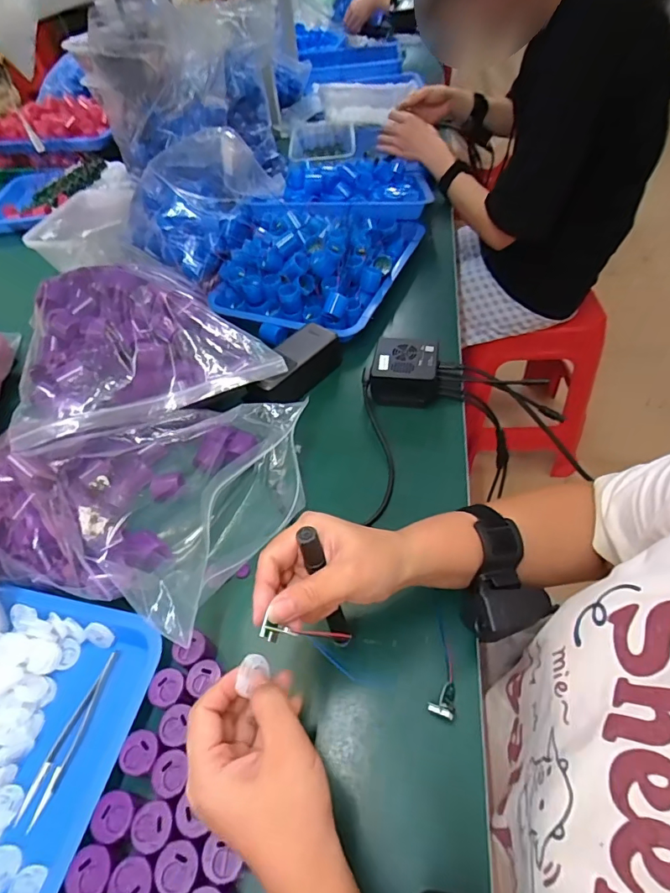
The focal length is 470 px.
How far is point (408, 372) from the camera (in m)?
0.56
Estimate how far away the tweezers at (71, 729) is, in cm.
37.2
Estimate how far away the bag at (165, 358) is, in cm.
55.5
